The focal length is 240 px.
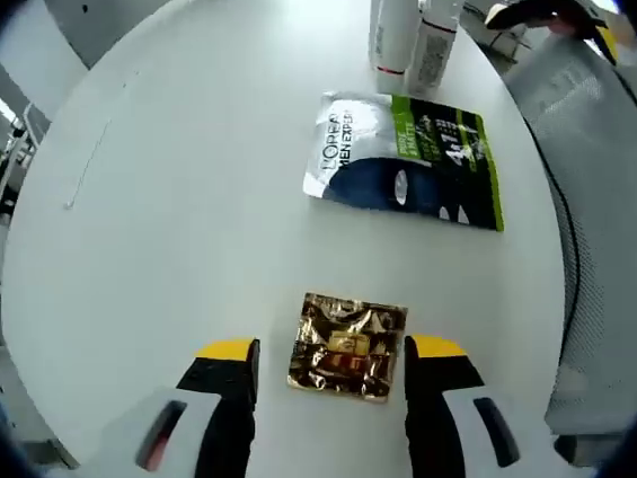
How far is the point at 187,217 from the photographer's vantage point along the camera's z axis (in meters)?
0.17

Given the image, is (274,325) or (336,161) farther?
(336,161)

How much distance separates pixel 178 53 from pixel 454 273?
1.609ft

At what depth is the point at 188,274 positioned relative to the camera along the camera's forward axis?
0.503 ft

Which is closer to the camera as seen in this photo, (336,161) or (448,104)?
(336,161)

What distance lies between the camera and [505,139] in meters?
0.17

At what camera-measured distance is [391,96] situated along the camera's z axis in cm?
18.3

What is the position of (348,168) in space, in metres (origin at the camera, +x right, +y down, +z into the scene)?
(0.021, -0.049, 0.161)

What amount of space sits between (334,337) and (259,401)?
0.07 meters

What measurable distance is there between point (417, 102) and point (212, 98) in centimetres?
20.9

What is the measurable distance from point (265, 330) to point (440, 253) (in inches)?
4.94

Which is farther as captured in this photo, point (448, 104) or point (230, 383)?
point (448, 104)

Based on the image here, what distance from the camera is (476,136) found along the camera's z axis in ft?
0.56

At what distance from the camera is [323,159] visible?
0.17m

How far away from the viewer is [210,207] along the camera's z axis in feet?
0.55

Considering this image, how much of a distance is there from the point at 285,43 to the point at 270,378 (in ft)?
1.17

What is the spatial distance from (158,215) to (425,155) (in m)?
0.22

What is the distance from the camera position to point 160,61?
0.26m

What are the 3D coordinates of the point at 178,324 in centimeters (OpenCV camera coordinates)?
(-10.0, 6.2, 14.3)

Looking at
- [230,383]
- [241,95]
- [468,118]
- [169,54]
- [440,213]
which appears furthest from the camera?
[169,54]

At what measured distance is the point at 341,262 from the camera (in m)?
0.15

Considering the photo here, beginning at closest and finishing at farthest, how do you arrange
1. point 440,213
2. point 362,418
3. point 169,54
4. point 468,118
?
point 362,418
point 440,213
point 468,118
point 169,54

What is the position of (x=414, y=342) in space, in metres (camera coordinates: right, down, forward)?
(0.043, 0.046, 0.094)
